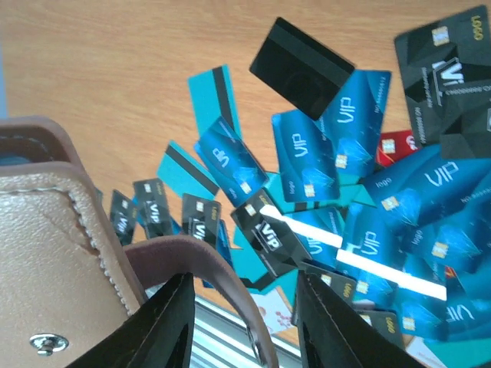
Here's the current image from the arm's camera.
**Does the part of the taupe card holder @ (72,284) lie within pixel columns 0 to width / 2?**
yes

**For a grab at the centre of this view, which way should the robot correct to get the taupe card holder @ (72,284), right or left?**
left

